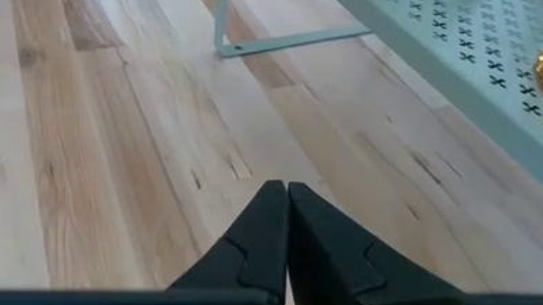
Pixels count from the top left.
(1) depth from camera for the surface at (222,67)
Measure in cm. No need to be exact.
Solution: approximately 37 centimetres
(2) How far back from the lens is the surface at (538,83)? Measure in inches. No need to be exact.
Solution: approximately 7 inches
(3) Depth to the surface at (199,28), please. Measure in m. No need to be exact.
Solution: approximately 0.40 metres
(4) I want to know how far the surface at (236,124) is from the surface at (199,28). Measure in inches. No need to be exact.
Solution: approximately 5 inches
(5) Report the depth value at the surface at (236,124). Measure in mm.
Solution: approximately 324 millimetres
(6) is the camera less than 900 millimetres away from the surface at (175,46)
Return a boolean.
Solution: true
